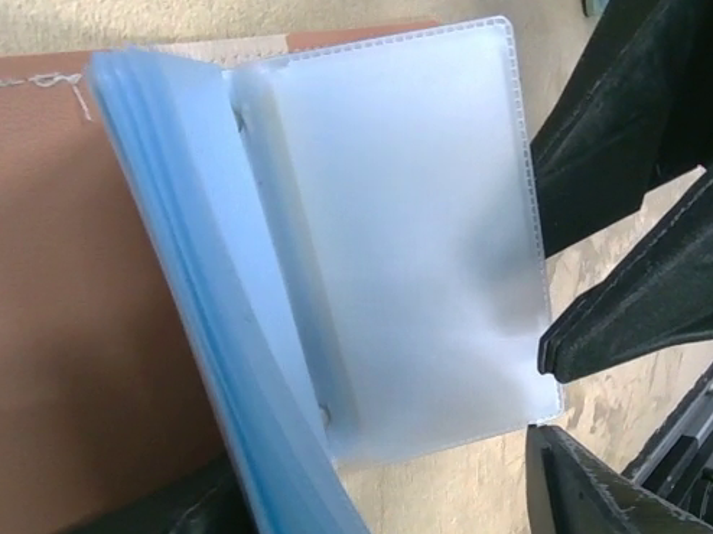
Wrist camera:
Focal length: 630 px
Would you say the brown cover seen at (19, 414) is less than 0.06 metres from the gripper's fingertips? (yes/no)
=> No
